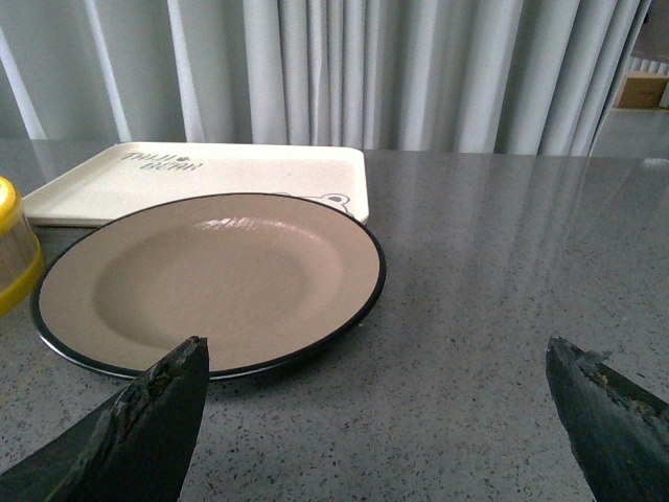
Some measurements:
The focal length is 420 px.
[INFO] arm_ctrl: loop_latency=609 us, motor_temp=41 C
Along the line the hand is pointing, how far ahead of the fingertips does the plate at [209, 277] lie? Answer in a sentence. Answer: For the fingertips to be even with the plate at [209, 277], the arm must advance 19.6 cm.
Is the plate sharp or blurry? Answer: Sharp
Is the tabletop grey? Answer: Yes, the tabletop is a speckled grey.
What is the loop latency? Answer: The loop latency is 609 us.
Which way is the plate at [209, 277], left or right of the gripper jaws? Answer in a sentence. Answer: Compared with the jaws, the plate at [209, 277] is off to the left.
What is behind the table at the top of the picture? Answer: It is a pale, pleated curtain.
